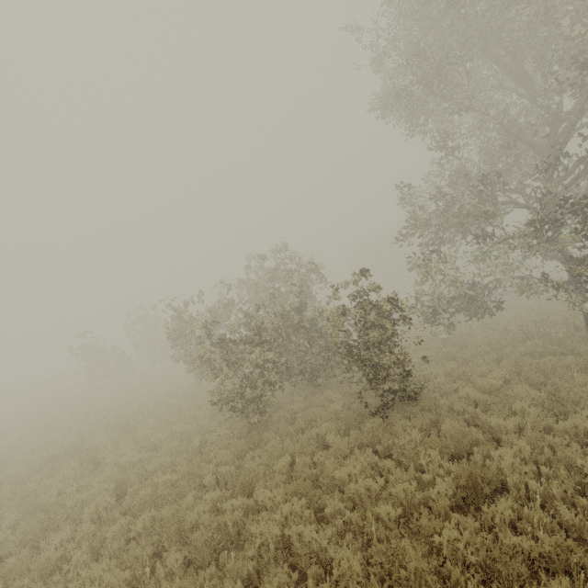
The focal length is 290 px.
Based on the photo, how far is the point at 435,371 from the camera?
10.9 metres

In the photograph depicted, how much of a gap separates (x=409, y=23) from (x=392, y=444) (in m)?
14.5

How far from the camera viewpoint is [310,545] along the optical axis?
4.62m

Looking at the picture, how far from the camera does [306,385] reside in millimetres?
12406

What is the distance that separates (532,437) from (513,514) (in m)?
2.02

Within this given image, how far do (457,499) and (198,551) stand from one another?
4.68 meters

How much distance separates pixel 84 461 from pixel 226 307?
8733mm

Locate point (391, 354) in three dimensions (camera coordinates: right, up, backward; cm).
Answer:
(271, -167, -815)

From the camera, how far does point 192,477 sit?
762 centimetres

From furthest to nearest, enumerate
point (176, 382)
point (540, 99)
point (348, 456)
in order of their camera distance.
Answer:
point (176, 382)
point (540, 99)
point (348, 456)

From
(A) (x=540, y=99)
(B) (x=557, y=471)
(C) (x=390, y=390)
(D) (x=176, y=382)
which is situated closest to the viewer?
(B) (x=557, y=471)

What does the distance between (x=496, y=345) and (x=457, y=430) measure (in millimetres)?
8340

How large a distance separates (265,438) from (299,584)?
438 centimetres

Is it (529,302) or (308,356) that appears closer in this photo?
(308,356)

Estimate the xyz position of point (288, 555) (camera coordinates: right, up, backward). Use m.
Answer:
(-0.08, -4.06, -4.57)

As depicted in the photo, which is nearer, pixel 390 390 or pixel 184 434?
pixel 390 390

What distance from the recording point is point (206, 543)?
5.15m

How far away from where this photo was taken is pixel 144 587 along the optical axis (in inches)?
196

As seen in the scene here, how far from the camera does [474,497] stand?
5137 millimetres

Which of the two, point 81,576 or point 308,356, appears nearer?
point 81,576

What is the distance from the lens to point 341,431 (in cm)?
816

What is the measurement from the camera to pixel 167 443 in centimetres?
1030
